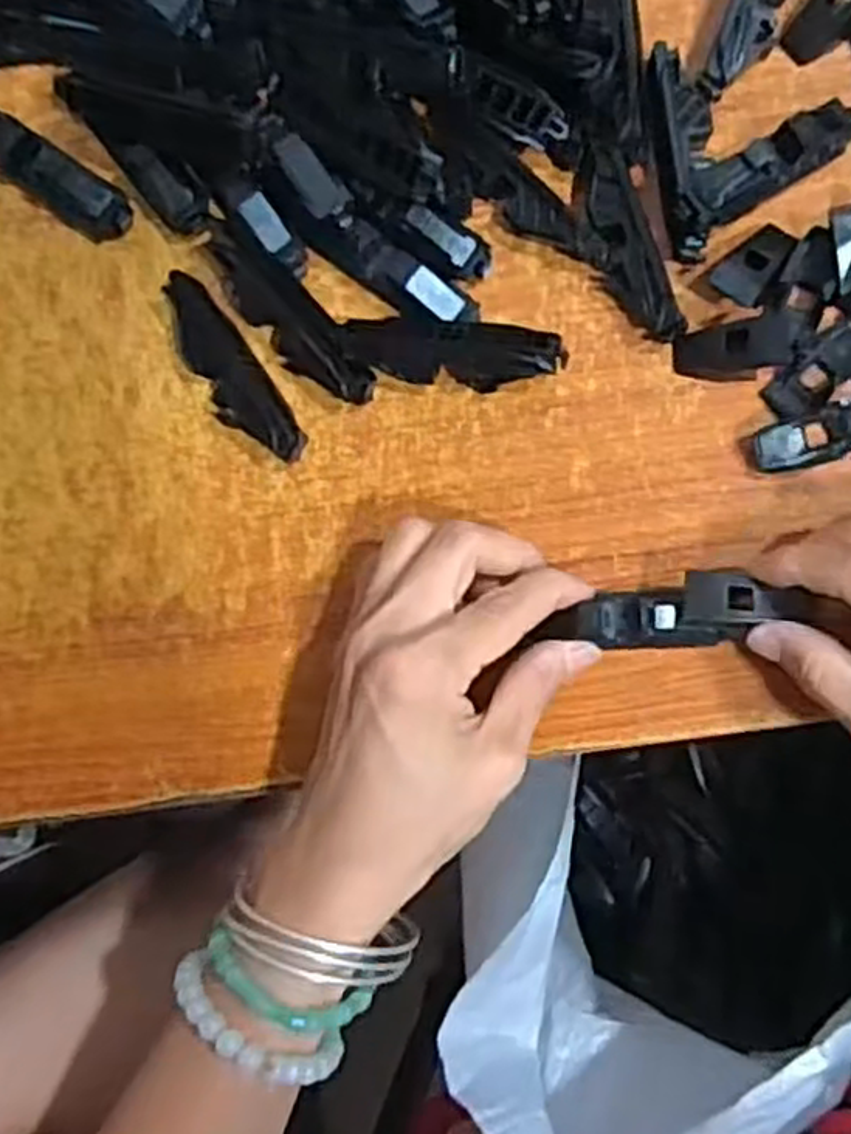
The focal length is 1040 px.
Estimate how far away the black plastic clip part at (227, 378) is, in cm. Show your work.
Opposite edges: (168, 275), (294, 462)
Actual size ≈ 8.1 cm
Apparent size = √((294 - 168)² + (462 - 275)²) = 225 px
Depth = focal length × actual size / apparent size = 1040 × 8.1 / 225 = 37.4 cm
